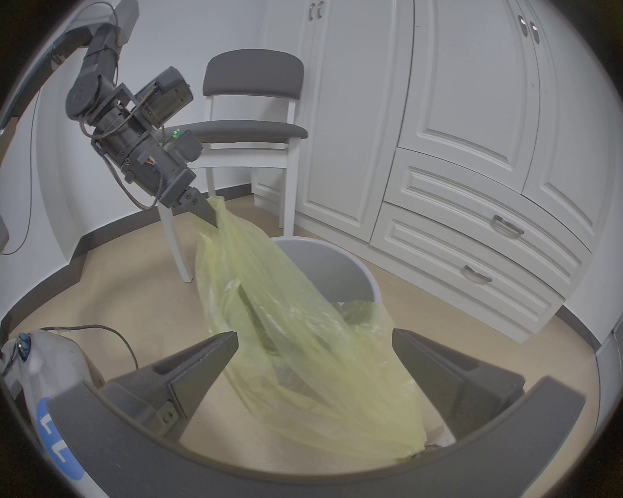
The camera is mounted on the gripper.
* **true distance point 443,189 to point 331,97:** 19.7 inches
* **point 354,182 distance from point 429,172:** 10.2 inches
* **estimated depth of point 310,210:** 30.2 inches
* **which nearer point 289,139 vs point 429,172:** point 289,139
